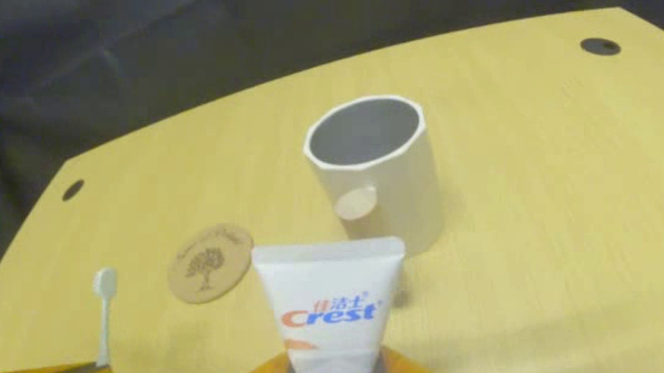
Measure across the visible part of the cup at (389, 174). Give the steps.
True size ≈ 6.5 cm
Edges: (325, 189), (434, 164)
Size in pixels = √((434 − 325)² + (189 − 164)²) = 112 px
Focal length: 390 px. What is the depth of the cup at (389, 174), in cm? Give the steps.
Distance from the camera = focal length × true size ÷ size in pixels = 390 × 6.5 ÷ 112 = 22.6 cm
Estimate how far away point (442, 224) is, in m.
0.272
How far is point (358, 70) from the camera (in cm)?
54.6
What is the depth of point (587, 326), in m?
0.184
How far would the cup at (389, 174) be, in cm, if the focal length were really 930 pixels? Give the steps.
Distance from the camera = focal length × true size ÷ size in pixels = 930 × 6.5 ÷ 112 = 54.0 cm
